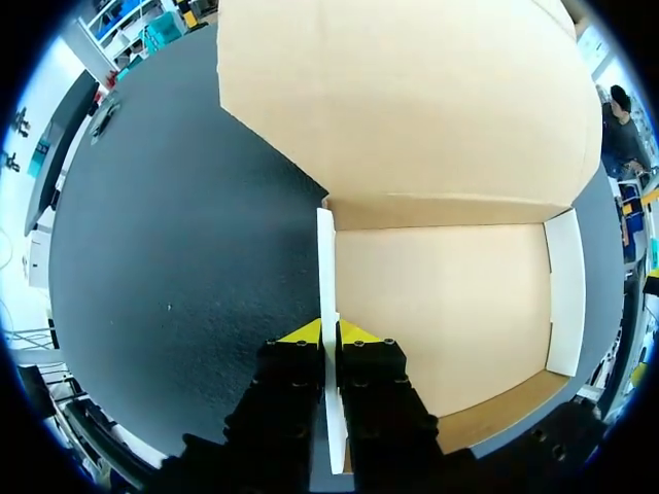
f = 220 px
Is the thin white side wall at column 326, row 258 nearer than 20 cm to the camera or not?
yes
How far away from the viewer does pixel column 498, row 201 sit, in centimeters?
9.8 cm
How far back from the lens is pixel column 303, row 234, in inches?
4.9 in
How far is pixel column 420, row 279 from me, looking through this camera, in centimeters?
11.2 cm
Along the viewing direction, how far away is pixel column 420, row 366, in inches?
4.1 in
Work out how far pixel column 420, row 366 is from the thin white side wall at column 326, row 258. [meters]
0.085 m
